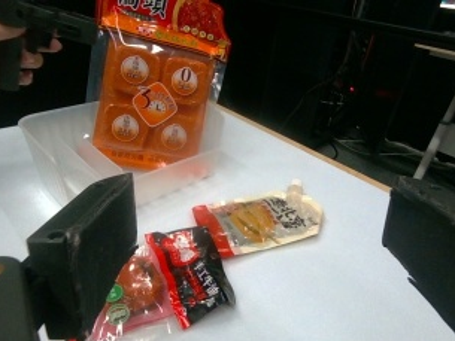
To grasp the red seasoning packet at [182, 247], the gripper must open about 56 millimeters.
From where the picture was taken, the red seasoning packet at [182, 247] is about 344 millimeters away.
